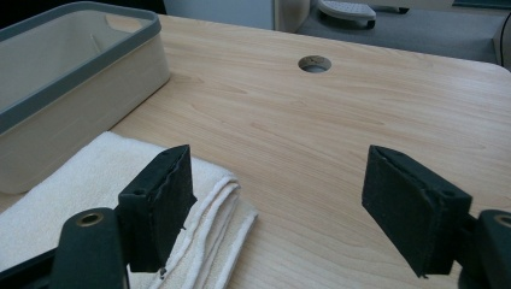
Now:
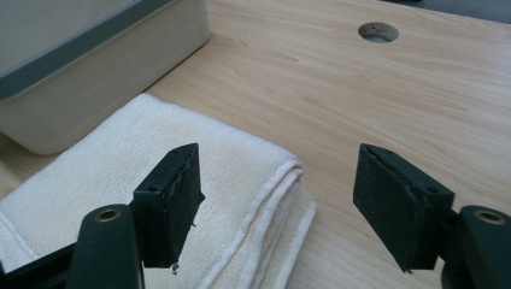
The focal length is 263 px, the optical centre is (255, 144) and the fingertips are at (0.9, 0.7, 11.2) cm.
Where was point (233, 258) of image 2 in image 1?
[181, 261]
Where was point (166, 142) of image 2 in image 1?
[125, 171]
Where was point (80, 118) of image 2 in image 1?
[49, 157]
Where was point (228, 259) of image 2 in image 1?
[177, 262]
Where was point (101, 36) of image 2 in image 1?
[68, 86]
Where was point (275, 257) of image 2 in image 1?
[218, 257]
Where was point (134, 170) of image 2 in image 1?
[97, 196]
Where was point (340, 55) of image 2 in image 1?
[282, 86]
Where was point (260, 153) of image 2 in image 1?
[202, 173]
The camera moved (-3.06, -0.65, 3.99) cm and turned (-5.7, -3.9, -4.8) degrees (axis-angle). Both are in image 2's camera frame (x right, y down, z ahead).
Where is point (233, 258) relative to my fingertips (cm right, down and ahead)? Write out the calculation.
Same point in image 1: (181, 261)
Lens distortion: small
With the camera's turn undone = (181, 261) rotated by (5.7, 3.9, 4.8) degrees = (194, 224)
Shift in x = 194 - 233 = -39 px
Pixels from centre = 194 - 255 = -61 px
Depth = (focal length * move right - pixels from centre * move ahead) / shift = (263 * (-3.06) - (-61) * 3.99) / (-39) = (-804.78 - (-243.39)) / (-39) = -561.39 / (-39) = 14.4 cm
Right of the camera = (x - centre x) * depth / focal length = (233 - 255) * 14.4 / 263 = -1.2 cm
Down from the camera = (y - centre y) * depth / focal length = (258 - 144) * 14.4 / 263 = 6.2 cm
From the fingertips = (right, down, depth) - fingertips = (-1.2, 6.2, 14.4) - (0.9, 0.7, 11.2) = (-2.1, 5.5, 3.2) cm
Between the fingers? no
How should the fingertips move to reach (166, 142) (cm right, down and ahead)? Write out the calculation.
Same point in image 1: (125, 171)
Lens distortion: small
With the camera's turn undone = (125, 171) rotated by (5.7, 3.9, 4.8) degrees = (146, 134)
Shift in x = 146 - 166 = -20 px
Pixels from centre = 146 - 255 = -109 px
Depth = (focal length * move right - pixels from centre * move ahead) / shift = (263 * (-3.06) - (-109) * 3.99) / (-20) = (-804.78 - (-434.91)) / (-20) = -369.87 / (-20) = 18.5 cm
Right of the camera = (x - centre x) * depth / focal length = (166 - 255) * 18.5 / 263 = -6.3 cm
Down from the camera = (y - centre y) * depth / focal length = (142 - 144) * 18.5 / 263 = -0.1 cm
From the fingertips = (right, down, depth) - fingertips = (-6.3, -0.1, 18.5) - (0.9, 0.7, 11.2) = (-7.2, -0.8, 7.3) cm
Between the fingers? no
